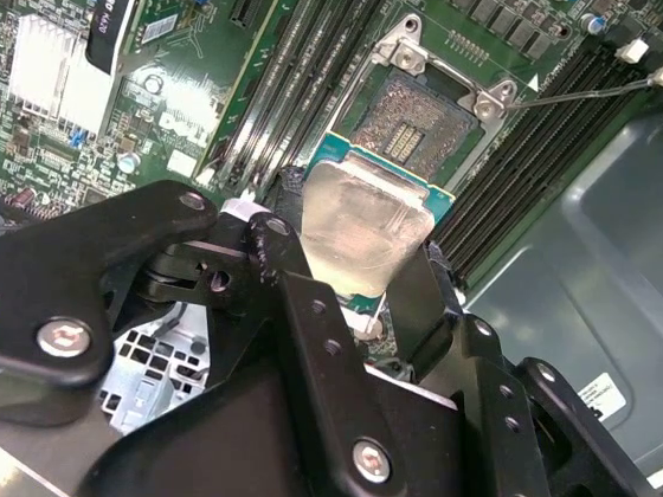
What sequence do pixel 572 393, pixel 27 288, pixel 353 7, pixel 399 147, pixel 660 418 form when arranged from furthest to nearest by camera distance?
pixel 399 147 → pixel 353 7 → pixel 660 418 → pixel 572 393 → pixel 27 288

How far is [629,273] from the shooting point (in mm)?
200

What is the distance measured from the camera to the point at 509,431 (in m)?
0.083

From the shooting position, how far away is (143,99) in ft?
0.760

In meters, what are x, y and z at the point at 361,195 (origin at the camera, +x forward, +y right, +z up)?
(0.140, 0.009, 0.015)

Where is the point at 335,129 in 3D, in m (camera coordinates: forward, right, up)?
(0.237, 0.002, 0.060)

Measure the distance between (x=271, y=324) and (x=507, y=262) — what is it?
8.64 inches

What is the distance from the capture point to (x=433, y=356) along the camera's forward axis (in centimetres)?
12.0

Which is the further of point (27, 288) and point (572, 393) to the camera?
point (572, 393)

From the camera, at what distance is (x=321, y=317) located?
3.32 inches

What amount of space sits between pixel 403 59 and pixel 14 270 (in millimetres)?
193

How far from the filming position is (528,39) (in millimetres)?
214

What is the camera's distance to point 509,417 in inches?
3.41

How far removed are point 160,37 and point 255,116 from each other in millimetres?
62

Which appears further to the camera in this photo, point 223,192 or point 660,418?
point 223,192

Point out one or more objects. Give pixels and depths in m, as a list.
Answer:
- cpu [366, 219]: 0.144 m
- thin locking lever [586, 91]: 0.225 m

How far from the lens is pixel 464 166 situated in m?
0.247

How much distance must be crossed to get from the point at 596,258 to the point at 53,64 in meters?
0.267
